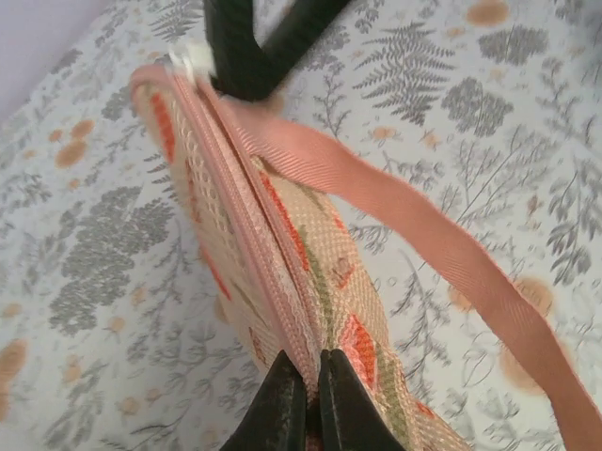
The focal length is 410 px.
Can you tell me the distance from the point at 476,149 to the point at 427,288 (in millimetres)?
131

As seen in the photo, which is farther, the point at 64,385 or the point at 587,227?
the point at 64,385

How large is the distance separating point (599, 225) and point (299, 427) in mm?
295

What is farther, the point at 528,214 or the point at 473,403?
the point at 528,214

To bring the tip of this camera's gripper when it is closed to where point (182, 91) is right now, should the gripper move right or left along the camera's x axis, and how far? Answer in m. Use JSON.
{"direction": "left", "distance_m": 0.034}

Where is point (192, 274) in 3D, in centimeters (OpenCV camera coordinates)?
(-9.0, 4.1, 33.7)

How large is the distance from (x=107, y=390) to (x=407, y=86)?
1.207ft

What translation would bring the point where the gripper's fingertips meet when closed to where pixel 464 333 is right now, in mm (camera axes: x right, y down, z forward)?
(103, 35, 165)

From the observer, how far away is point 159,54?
0.545 metres

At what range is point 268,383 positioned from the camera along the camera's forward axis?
0.074m

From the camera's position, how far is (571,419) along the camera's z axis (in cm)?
22.1

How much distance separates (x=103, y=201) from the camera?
1.358ft

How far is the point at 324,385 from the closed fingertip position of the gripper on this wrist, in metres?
0.023

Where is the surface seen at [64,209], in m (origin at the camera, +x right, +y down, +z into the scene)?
(-0.247, -0.017, 0.423)

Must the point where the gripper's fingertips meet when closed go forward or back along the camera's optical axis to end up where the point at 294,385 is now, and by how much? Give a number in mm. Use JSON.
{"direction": "back", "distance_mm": 22}

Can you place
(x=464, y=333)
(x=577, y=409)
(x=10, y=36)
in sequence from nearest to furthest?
(x=577, y=409) → (x=464, y=333) → (x=10, y=36)

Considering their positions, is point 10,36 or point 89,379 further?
point 10,36

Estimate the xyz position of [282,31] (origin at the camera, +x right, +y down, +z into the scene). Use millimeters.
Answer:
(-5, -56, 117)

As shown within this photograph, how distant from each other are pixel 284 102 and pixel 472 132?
19.0cm

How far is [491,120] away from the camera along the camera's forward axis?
0.346 meters

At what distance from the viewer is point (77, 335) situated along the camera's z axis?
0.333m

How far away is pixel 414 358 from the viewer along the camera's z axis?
0.851ft

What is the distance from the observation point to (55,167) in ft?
1.532

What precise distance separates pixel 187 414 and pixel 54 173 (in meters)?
0.334

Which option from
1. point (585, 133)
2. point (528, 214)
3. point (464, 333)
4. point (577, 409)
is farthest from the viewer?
point (585, 133)

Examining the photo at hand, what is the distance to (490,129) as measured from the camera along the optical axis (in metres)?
0.341

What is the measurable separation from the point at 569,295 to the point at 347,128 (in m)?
0.226
